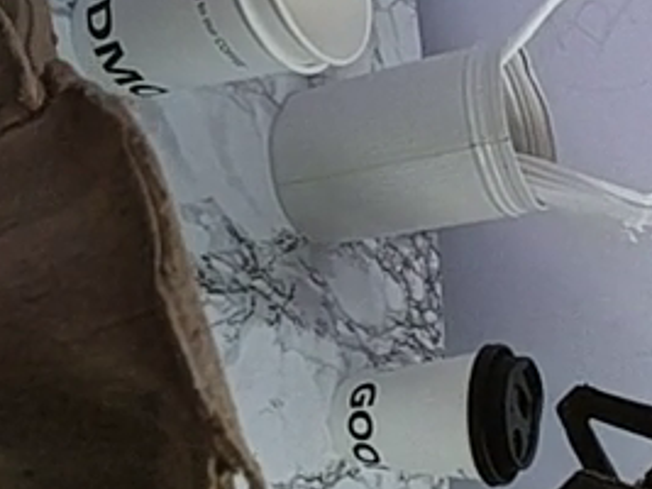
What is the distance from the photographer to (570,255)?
2.407ft

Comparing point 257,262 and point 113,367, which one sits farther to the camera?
point 257,262

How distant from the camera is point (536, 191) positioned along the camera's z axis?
0.462 m

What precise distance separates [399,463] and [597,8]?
47.4 cm

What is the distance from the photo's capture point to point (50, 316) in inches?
4.67

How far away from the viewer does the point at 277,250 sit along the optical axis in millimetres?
508

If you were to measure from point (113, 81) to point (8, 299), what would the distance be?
28.0cm

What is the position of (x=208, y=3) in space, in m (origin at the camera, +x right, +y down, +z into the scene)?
(-0.047, -0.098, 0.323)

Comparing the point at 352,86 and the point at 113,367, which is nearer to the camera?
the point at 113,367

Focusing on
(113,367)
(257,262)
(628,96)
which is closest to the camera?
(113,367)

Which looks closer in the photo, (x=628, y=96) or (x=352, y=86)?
(x=352, y=86)

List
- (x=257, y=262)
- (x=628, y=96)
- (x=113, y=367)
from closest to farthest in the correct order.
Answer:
(x=113, y=367)
(x=257, y=262)
(x=628, y=96)

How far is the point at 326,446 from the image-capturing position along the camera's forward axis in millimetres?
533

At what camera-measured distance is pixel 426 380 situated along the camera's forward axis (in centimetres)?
50.7

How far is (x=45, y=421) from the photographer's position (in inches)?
4.60

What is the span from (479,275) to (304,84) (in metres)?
0.299

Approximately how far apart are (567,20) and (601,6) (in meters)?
0.037

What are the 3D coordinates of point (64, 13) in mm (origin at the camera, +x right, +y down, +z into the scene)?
(-127, -112, 377)

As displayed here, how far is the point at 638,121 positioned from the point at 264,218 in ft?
1.297

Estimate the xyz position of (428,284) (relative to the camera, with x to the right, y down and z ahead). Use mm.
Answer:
(86, 34, 693)

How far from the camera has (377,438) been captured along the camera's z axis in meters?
0.515

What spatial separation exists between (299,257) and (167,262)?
0.413 m

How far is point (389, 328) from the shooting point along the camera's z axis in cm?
62.5
